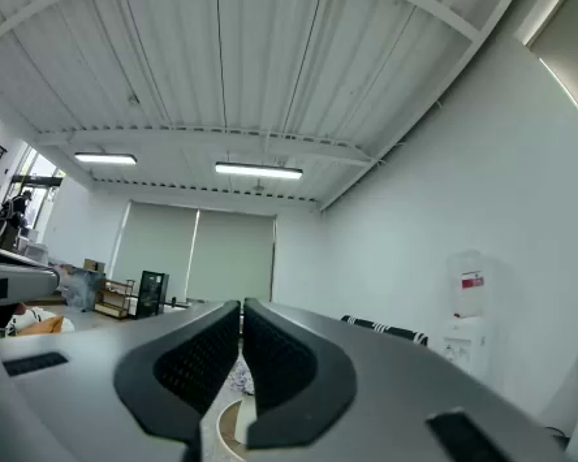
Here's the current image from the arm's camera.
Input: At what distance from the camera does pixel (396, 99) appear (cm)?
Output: About 176.3 centimeters.
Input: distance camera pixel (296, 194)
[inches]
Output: Roughly 163.2 inches.
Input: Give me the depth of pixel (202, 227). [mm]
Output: Roughly 4022 millimeters.
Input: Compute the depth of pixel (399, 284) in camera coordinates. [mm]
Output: Roughly 2212 millimeters.
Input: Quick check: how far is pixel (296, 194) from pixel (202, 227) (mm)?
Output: approx 2170 millimeters
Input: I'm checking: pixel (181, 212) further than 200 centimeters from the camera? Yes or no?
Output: yes
